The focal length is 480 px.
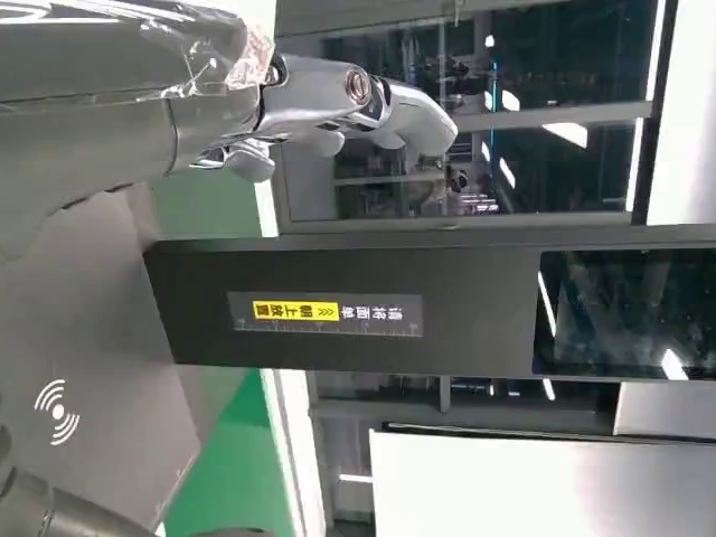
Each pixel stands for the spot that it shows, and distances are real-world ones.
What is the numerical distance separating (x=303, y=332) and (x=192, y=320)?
0.134 m

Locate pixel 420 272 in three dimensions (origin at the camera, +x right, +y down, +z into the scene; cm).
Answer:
(6.0, 0.4, 47.8)

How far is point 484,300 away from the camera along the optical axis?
0.478 m

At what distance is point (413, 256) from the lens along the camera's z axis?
47.3 centimetres

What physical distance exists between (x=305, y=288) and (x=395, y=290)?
0.094m

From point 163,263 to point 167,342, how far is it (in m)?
0.107

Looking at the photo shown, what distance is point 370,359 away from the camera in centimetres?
52.8

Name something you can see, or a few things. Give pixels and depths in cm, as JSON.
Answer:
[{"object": "black post", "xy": [336, 295], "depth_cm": 50.2}]

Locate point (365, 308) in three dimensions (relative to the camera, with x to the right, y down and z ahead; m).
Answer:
(0.006, 0.041, 0.503)

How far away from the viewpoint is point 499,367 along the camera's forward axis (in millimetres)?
505

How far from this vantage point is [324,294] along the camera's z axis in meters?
0.504

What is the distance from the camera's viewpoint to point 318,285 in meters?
0.500

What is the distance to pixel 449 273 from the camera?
1.551ft

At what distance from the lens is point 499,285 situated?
469mm
